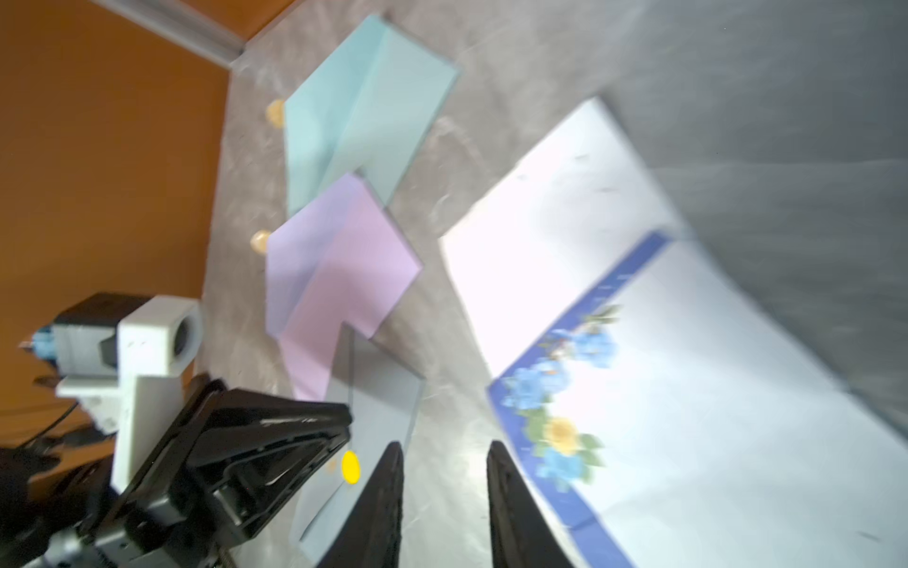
In a left-right flipped copy of this image, is the purple envelope to the right or left of the gripper?
Answer: right
Does the part of the paper near column 688, row 394 lie within pixel columns width / 2 to width?
Answer: yes
